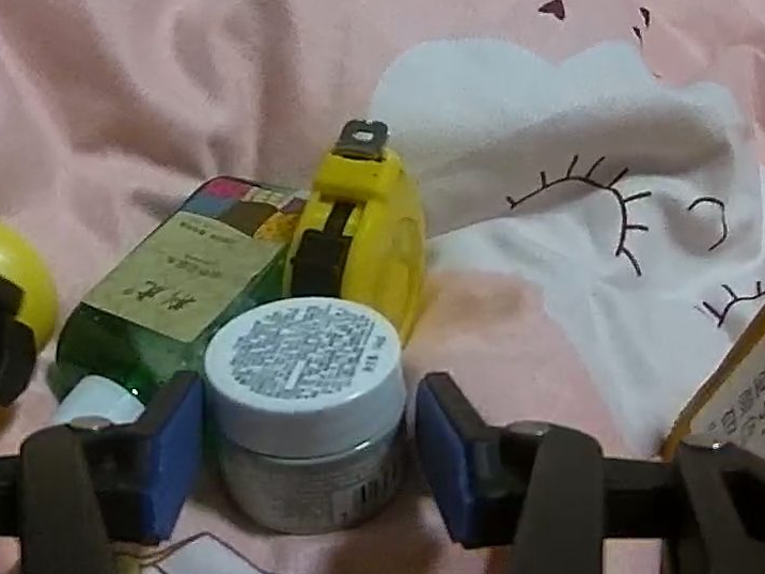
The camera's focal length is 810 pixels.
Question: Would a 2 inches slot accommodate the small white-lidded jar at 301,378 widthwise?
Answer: Yes.

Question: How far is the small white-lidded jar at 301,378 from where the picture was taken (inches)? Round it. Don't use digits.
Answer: Five inches.

